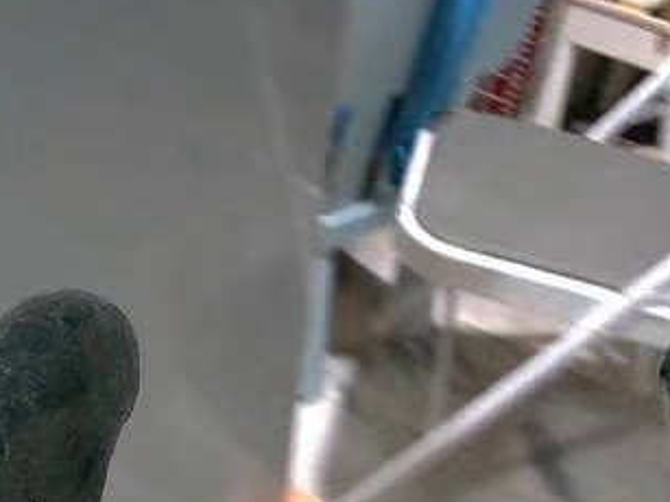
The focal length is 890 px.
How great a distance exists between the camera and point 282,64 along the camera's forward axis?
1.494ft

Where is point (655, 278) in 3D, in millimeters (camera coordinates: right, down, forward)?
(287, 26, 788)

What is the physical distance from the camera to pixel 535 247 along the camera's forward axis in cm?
85.8

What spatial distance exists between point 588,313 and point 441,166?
0.235 metres

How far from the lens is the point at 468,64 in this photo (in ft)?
3.520

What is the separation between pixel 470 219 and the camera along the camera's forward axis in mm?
882

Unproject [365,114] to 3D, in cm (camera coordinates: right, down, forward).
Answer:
(3.5, -15.4, 102.2)

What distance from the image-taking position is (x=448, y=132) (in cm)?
103.6

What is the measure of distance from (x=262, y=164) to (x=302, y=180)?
5.1cm

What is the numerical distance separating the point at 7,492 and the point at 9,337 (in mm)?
20

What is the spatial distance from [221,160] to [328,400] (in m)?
0.807

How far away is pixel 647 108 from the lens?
3.610ft

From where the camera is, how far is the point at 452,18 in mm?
962

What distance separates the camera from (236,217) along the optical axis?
470 millimetres

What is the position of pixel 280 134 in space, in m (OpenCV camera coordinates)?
(-0.030, -0.062, 0.480)

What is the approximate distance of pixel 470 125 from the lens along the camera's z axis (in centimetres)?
106.2
